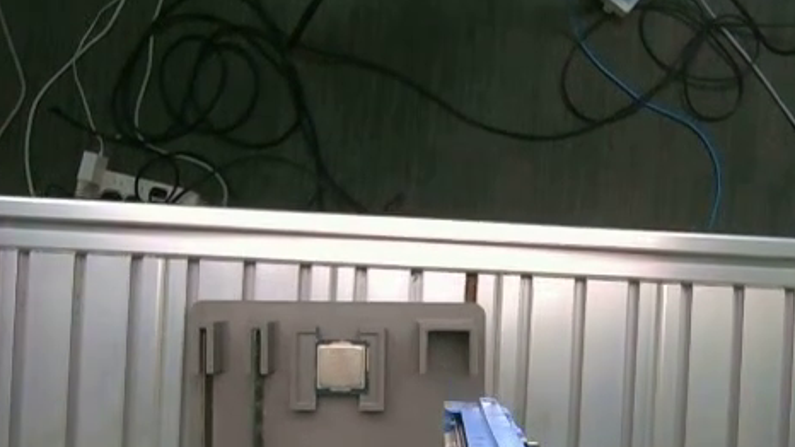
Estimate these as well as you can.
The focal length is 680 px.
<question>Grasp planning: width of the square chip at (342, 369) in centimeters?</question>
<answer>about 3.5cm</answer>
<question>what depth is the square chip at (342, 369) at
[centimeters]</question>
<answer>about 46.1cm</answer>
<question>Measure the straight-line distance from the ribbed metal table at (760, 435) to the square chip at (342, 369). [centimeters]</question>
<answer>about 30.9cm</answer>
